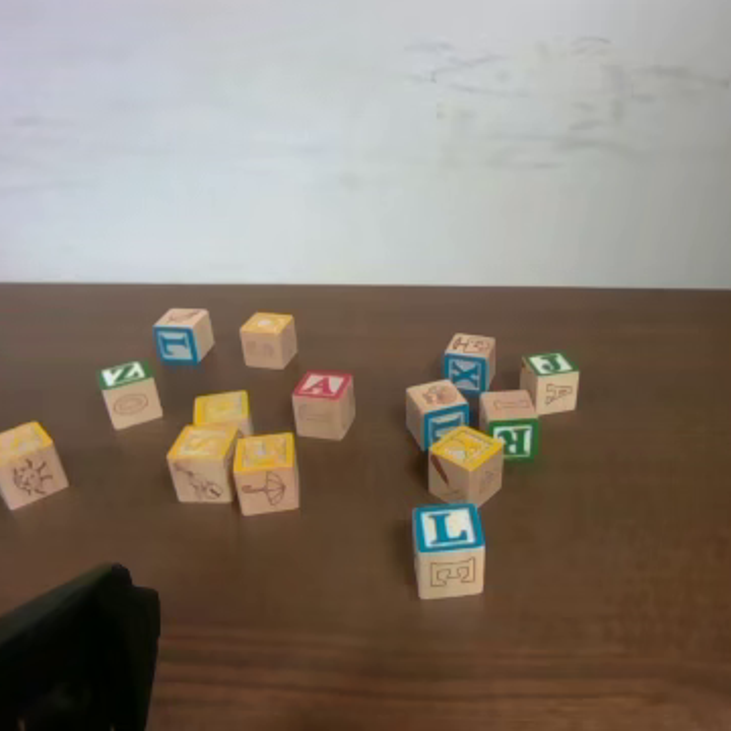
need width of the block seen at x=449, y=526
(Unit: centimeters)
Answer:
Close to 3 cm.
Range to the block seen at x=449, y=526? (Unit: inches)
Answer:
It's roughly 12 in from the lens.
